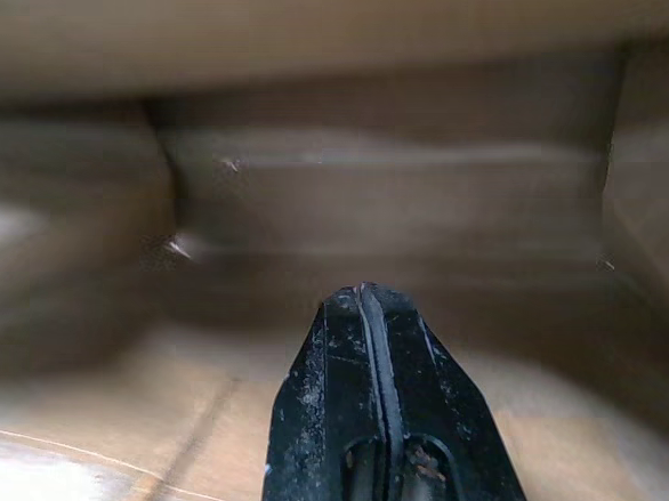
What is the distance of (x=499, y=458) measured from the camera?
5.6cm

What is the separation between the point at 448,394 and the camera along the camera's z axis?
0.065 meters

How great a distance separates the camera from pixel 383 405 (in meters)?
0.066

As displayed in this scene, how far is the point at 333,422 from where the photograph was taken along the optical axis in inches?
2.43

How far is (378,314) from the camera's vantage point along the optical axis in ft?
0.281

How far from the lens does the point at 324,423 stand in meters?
0.061

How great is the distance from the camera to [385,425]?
0.061 m

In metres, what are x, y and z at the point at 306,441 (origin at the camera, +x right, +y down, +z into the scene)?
(-0.004, 0.025, 0.059)

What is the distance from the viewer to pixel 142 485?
108mm

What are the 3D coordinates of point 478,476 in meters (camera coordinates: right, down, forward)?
(0.018, 0.027, 0.055)

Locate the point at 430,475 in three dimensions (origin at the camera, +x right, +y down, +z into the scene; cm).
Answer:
(1.3, 3.1, 6.3)

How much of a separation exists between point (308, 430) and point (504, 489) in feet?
0.081

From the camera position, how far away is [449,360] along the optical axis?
0.073 meters
